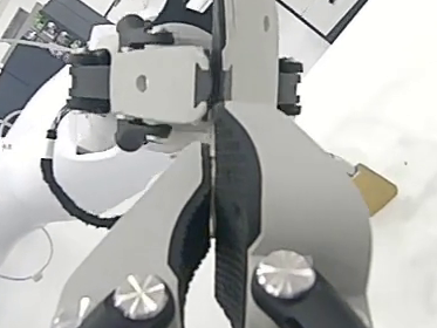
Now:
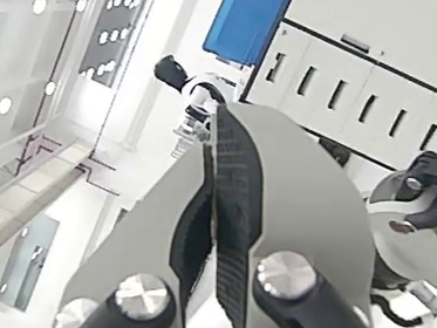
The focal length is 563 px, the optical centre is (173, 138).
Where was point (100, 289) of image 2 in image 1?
moved
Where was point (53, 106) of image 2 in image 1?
out of view
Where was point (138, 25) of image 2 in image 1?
out of view
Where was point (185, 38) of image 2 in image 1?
out of view
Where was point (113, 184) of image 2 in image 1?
out of view
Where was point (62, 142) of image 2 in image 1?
out of view
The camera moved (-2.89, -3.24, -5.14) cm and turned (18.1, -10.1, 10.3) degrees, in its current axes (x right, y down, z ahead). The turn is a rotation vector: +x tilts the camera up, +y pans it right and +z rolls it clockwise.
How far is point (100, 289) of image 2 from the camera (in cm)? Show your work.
Match in image 1: it moved, so can't triangulate
Estimated depth ≈ 10.4 cm
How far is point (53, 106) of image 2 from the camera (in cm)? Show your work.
Match in image 1: out of view, so can't triangulate
Estimated depth ≈ 784.2 cm
